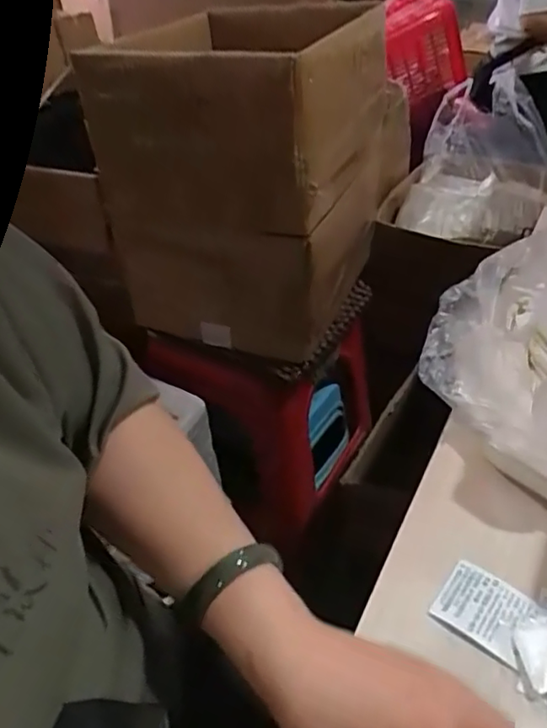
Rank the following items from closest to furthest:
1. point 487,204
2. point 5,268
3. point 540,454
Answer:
point 5,268 < point 540,454 < point 487,204

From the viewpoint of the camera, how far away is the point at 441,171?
121.2cm

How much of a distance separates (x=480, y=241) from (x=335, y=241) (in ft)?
0.86

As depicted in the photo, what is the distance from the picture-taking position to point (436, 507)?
18.63 inches

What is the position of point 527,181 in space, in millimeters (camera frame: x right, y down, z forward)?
(496, -357, 1126)

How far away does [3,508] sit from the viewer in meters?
0.24

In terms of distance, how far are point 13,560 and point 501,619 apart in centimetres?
31.4

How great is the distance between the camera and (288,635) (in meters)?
0.32

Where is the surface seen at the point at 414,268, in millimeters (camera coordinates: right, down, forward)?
(243, -166, 998)

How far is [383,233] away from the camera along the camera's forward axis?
99.2cm

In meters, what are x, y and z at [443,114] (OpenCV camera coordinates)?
(0.366, -0.536, 1.242)

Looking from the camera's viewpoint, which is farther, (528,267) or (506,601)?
(528,267)

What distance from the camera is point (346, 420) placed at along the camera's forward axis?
112.4 centimetres

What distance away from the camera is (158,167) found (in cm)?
75.9

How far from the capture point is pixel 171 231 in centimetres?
79.7

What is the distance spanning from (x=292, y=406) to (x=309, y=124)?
0.43 meters

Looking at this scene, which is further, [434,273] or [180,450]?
[434,273]

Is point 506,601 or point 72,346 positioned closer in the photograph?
point 72,346

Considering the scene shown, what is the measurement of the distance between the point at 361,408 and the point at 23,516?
3.028 ft

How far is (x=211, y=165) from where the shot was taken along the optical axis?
713mm

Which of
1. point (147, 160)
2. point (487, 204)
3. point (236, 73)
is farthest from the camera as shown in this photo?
point (487, 204)

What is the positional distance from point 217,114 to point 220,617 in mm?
548

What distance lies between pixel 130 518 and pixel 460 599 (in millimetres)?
232
